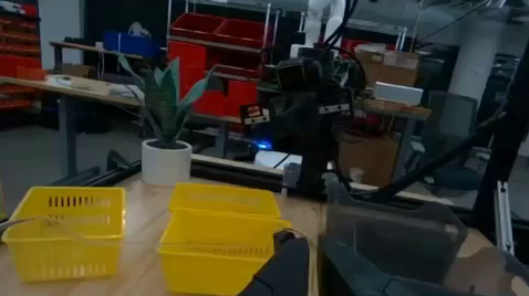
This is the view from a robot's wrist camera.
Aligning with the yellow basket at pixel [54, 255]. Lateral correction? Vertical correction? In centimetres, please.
24.8 cm left and 13.1 cm down should do it.

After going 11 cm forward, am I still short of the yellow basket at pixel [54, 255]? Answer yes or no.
yes

